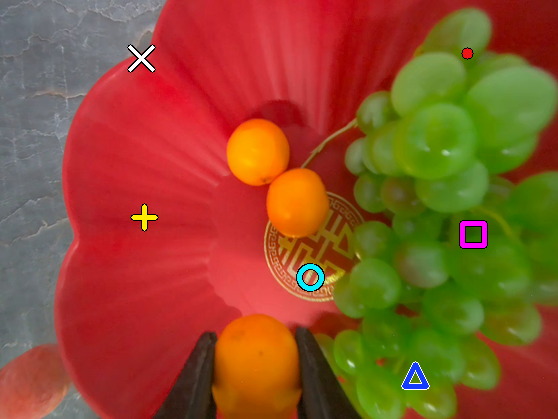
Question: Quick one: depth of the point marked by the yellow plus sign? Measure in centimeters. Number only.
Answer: 11.9

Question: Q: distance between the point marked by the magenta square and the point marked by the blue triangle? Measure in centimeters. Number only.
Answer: 5.8

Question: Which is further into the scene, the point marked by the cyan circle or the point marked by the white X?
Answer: point marked by the cyan circle

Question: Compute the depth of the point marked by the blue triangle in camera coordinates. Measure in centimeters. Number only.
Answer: 10.2

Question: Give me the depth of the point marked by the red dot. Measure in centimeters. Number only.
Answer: 8.7

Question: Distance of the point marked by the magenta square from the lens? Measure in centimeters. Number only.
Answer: 8.8

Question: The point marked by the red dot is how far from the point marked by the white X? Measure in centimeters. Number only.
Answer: 12.7

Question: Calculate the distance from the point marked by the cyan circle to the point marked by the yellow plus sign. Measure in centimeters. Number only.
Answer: 9.8

